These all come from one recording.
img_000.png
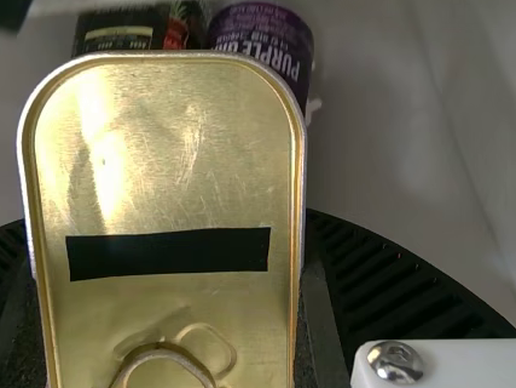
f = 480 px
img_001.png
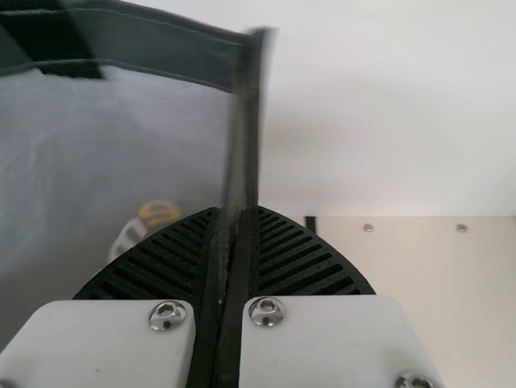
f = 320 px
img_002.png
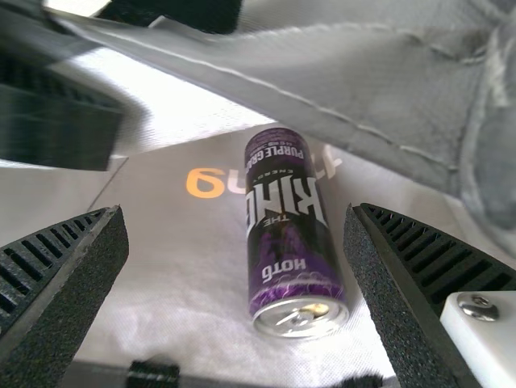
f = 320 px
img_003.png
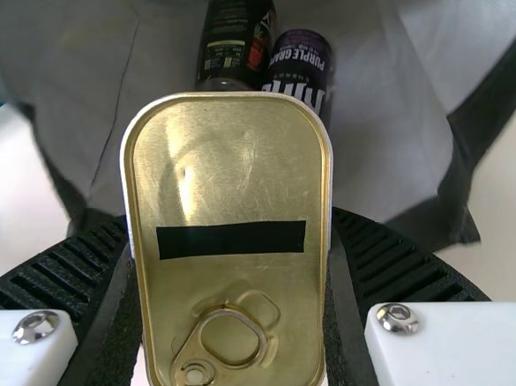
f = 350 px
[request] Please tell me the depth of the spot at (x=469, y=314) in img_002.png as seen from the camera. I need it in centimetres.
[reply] 5.9 centimetres
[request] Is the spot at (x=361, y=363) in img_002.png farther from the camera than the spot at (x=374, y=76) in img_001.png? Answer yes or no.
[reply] no
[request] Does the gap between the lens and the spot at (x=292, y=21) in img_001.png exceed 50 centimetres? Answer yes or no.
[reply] no
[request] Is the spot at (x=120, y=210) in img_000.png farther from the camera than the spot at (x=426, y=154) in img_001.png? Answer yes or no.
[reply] no
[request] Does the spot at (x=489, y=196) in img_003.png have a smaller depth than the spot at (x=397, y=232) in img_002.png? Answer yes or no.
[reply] no
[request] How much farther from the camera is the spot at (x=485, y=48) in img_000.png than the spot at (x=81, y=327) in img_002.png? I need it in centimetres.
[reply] 18.1 centimetres
